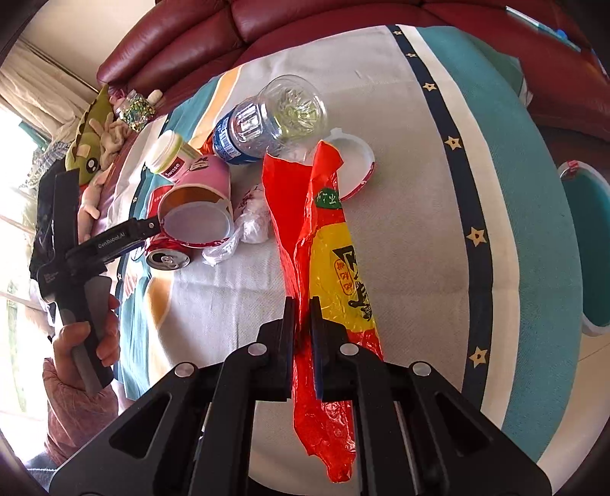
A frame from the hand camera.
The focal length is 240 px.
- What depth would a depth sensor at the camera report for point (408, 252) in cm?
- Looks like 16.0cm.
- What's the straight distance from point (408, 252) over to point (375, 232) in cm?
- The distance is about 3.1cm.
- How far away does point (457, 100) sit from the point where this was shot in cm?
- Approximately 17.2cm.
